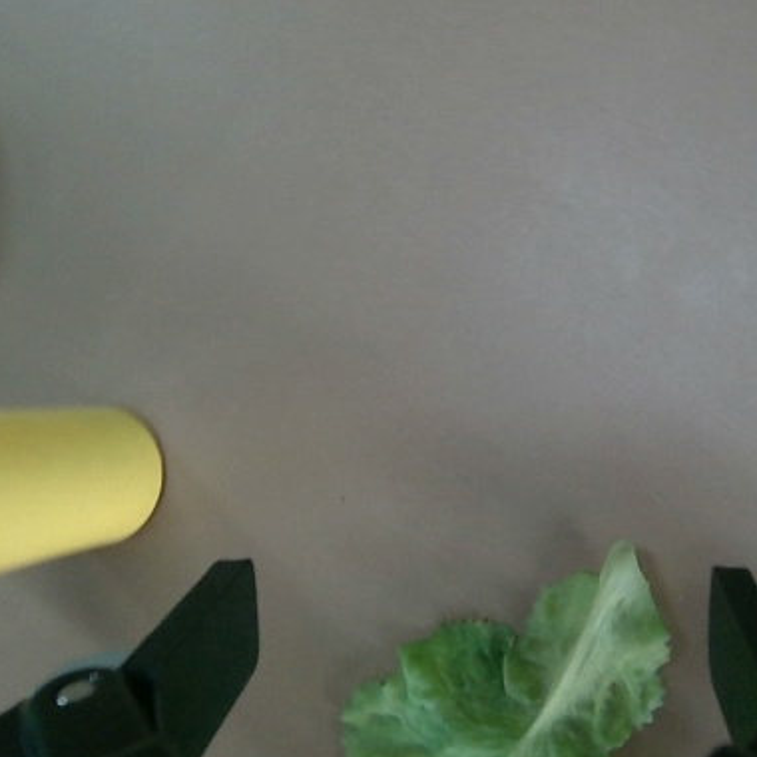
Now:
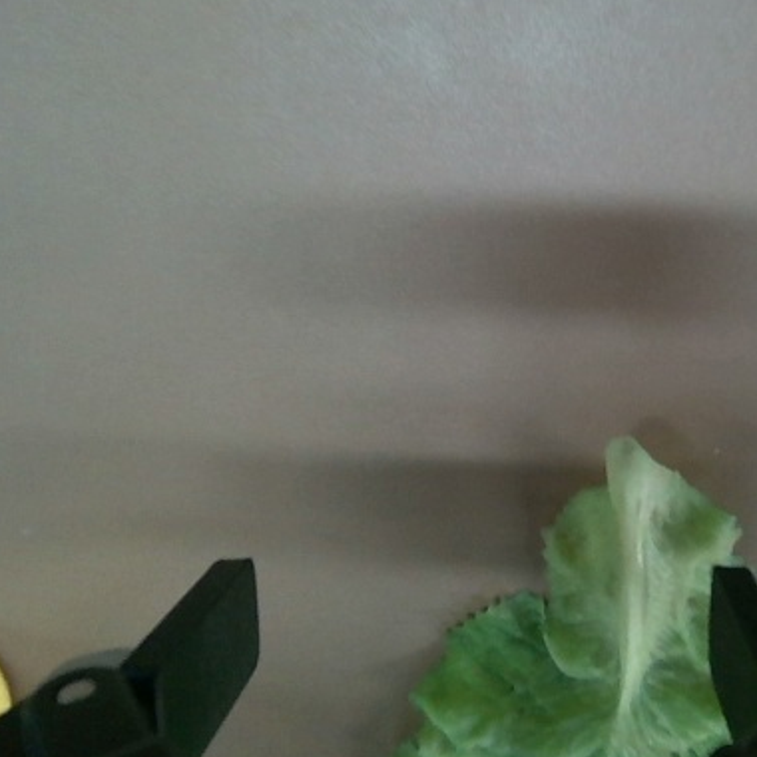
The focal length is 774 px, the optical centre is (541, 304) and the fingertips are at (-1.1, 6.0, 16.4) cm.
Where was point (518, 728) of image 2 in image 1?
[453, 712]
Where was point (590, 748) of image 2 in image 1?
[493, 753]
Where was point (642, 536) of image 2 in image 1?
[605, 611]
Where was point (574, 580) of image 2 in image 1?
[545, 629]
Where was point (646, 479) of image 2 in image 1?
[627, 574]
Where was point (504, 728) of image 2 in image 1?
[445, 705]
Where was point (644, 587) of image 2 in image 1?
[589, 647]
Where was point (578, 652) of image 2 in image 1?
[521, 680]
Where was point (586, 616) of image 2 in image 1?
[539, 660]
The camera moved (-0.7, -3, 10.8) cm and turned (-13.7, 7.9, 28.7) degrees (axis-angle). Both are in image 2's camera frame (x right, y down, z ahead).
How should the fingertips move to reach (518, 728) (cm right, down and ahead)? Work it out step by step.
In image 1: (453, 712)
Lens distortion: small
Without the rotation = (453, 712) rotated by (13.7, -7.9, -28.7) degrees = (508, 525)
Parallax in y = 525 − 728 = -203 px
Pixels from centre = 525 − 304 = 221 px
Depth = (focal length × move down − pixels from centre × move ahead) / parallax = (774 × (-3) − 221 × 10.8) / (-203) = (-2322 − 2386.8) / (-203) = -4708.8 / (-203) = 23.2 cm
Right of the camera = (x − centre x) × depth / focal length = (518 − 541) × 23.2 / 774 = -0.7 cm
Down from the camera = (y − centre y) × depth / focal length = (728 − 304) × 23.2 / 774 = 12.7 cm
From the fingertips = (right, down, depth) − fingertips = (-0.7, 12.7, 23.2) − (-1.1, 6.0, 16.4) = (0.4, 6.7, 6.8) cm
Would closing now pinch that exact spot? no
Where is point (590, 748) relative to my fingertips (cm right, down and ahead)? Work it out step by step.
In image 1: (493, 753)
Lens distortion: small
Without the rotation = (493, 753) rotated by (13.7, -7.9, -28.7) degrees = (557, 535)
Parallax in y = 535 − 748 = -213 px
Pixels from centre = 535 − 304 = 231 px
Depth = (focal length × move down − pixels from centre × move ahead) / parallax = (774 × (-3) − 231 × 10.8) / (-213) = (-2322 − 2494.8) / (-213) = -4816.8 / (-213) = 22.6 cm
Right of the camera ≈ 1.5 cm
Down from the camera ≈ 13.1 cm
From the fingertips = (right, down, depth) − fingertips = (1.5, 13.1, 22.6) − (-1.1, 6.0, 16.4) = (2.6, 7.1, 6.2) cm
Would closing now pinch that exact spot? no
